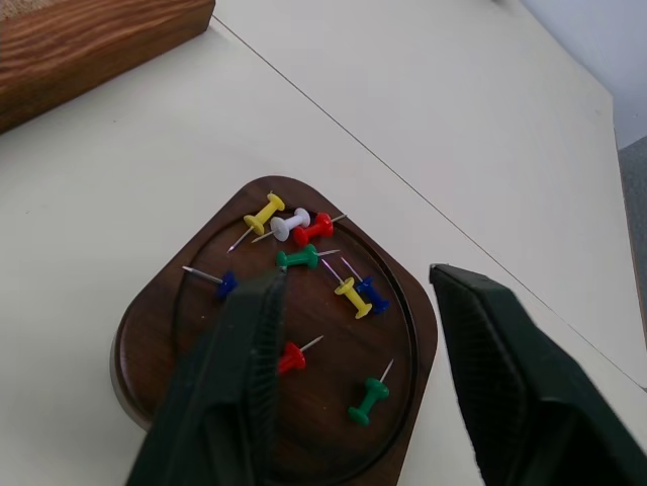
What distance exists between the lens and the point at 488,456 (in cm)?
7.0

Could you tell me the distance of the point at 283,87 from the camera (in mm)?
243

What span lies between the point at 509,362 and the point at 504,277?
223 mm

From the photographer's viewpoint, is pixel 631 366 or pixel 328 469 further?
pixel 631 366

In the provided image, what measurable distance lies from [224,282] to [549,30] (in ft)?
2.25

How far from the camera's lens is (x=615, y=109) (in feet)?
2.10

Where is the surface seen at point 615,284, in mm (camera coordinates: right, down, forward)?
(248, 32, 332)

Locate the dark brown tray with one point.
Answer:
(152, 343)

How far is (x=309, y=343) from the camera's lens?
163 millimetres

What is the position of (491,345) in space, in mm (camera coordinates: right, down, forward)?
(29, 17, 67)

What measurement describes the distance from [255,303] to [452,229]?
0.21 metres

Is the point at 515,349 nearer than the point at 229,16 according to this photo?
Yes

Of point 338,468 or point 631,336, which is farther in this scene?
point 631,336

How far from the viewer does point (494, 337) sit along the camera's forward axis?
0.219 feet

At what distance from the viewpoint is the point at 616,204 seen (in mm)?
414

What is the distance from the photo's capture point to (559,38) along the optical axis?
60.3 centimetres

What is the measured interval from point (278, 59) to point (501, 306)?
229mm

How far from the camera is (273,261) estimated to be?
171 mm
